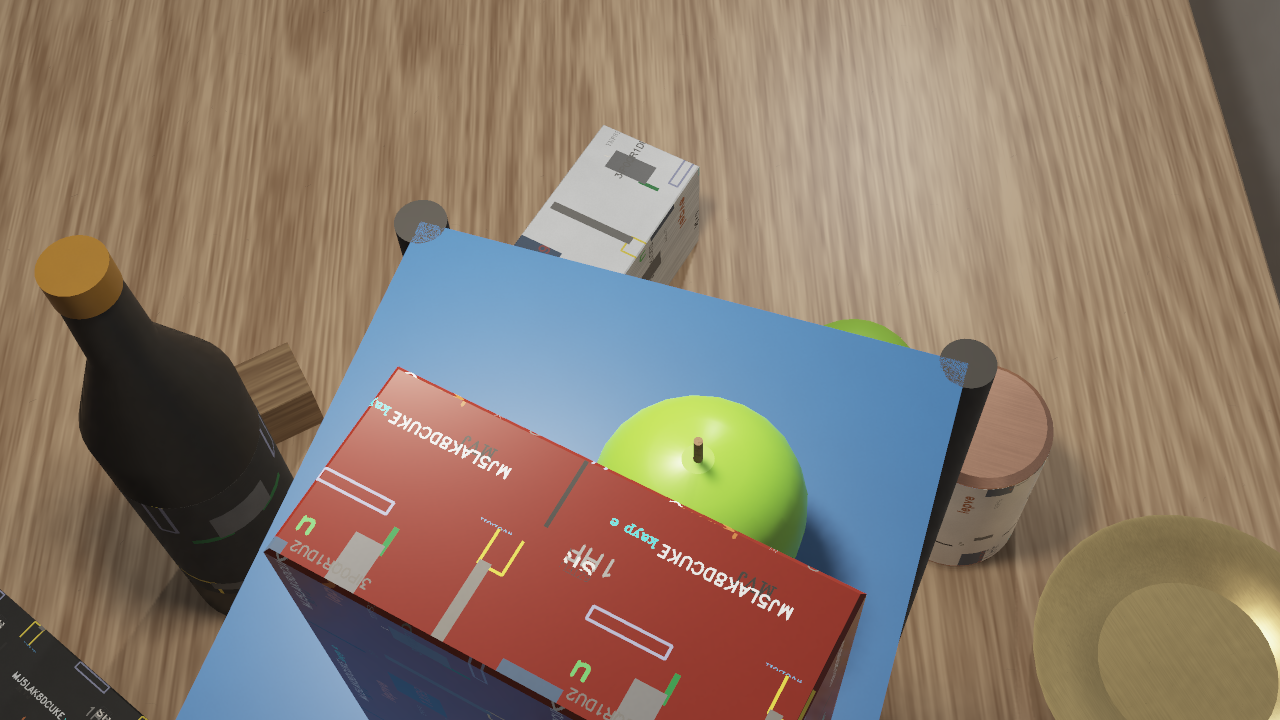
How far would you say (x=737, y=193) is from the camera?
3.206 ft

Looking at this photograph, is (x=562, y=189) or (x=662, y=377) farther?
(x=562, y=189)

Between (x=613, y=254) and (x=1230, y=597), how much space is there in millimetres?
397

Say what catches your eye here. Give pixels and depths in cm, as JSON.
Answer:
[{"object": "bottle", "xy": [168, 423], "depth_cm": 66.2}]

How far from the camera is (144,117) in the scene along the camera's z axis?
102.4 cm

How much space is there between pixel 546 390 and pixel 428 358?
40 mm

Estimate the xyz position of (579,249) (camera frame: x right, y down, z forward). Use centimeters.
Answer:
(-3.5, -6.5, 86.2)

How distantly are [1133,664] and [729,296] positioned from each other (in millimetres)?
324

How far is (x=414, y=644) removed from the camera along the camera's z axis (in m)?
0.231

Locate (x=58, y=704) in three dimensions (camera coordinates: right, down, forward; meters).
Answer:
(-0.293, 0.174, 0.744)

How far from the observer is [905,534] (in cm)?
43.4

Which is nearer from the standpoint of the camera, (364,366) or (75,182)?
(364,366)

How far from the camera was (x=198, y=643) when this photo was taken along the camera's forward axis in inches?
32.62

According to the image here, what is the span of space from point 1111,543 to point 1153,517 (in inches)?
1.17

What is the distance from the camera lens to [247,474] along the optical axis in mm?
719

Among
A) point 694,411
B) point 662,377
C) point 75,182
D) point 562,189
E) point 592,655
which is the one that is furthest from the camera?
point 75,182

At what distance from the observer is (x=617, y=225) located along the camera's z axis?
2.854 ft

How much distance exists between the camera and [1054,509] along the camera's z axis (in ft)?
2.807
